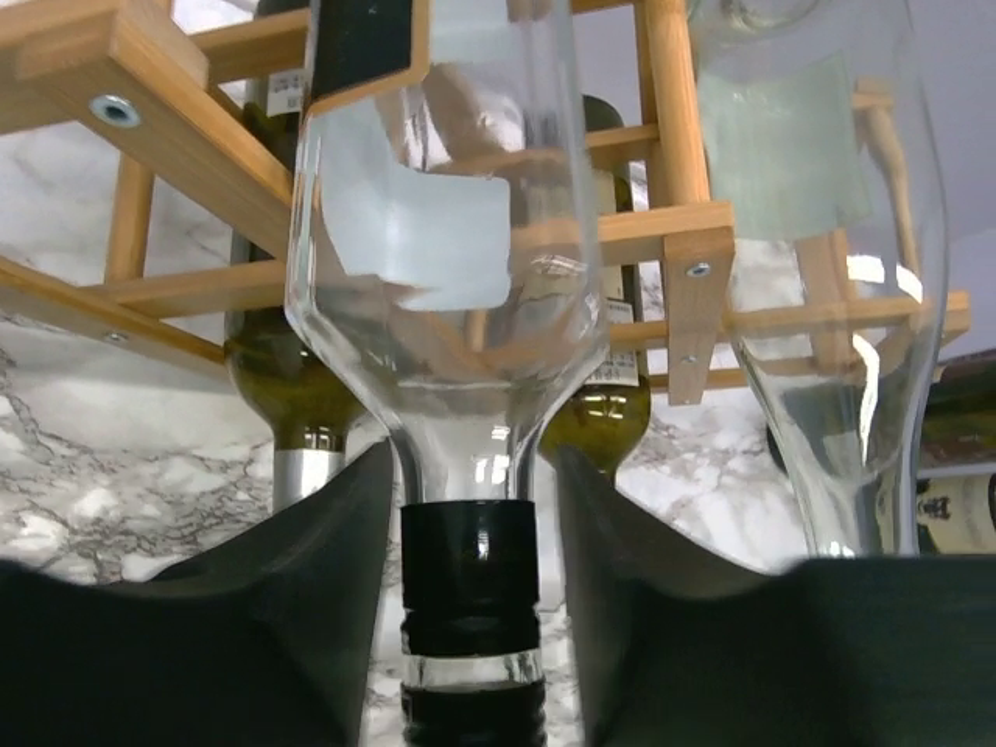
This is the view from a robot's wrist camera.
Q: fingertips—the wine rack @ x=112, y=66 distance? A rough figure will do. Answer in a sentence.
A: The wine rack @ x=112, y=66 is 10 centimetres away.
Q: How far is the wine bottle @ x=308, y=411 in front of your fingers, counting only the gripper's forward direction? A rough figure will do. Tell me briefly.
A: 7 centimetres.
Q: How far left or right of the fingertips is the wine bottle @ x=308, y=411? A rough figure will do. Tell me briefly.
A: Close to 7 centimetres to the left.
